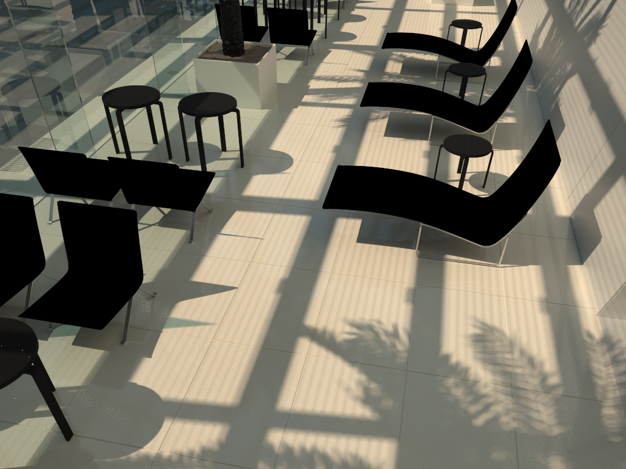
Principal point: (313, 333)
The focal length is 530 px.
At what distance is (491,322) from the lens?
15.5 feet

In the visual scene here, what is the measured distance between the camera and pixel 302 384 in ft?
13.7

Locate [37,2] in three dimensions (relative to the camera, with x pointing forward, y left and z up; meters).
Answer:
(5.13, 2.65, 3.19)

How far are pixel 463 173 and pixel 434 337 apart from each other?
2.50 metres

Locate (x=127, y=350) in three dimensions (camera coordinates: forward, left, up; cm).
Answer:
(441, 154, -14)

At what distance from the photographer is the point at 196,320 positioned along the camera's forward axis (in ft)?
15.4

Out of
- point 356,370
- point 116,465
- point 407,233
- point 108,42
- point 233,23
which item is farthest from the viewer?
point 233,23

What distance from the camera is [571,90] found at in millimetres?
7236

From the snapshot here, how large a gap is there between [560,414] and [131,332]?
3518 mm

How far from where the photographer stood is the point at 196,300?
4.89 meters

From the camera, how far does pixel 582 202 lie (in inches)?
229

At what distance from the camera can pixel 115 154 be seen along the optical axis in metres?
6.97

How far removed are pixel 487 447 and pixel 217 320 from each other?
245 centimetres

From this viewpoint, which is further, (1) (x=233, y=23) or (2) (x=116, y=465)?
(1) (x=233, y=23)

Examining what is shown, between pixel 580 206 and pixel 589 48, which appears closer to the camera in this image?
pixel 580 206

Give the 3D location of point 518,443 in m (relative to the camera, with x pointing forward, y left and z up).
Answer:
(3.81, -1.47, -0.79)

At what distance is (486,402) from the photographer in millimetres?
4070

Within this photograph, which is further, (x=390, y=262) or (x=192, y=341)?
(x=390, y=262)

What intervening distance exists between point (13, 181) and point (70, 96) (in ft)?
3.60

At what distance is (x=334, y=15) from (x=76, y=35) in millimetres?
7617

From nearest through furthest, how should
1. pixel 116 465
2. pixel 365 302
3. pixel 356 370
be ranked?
pixel 116 465 → pixel 356 370 → pixel 365 302

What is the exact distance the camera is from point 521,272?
17.2 feet

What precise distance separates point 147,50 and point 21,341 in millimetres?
6224
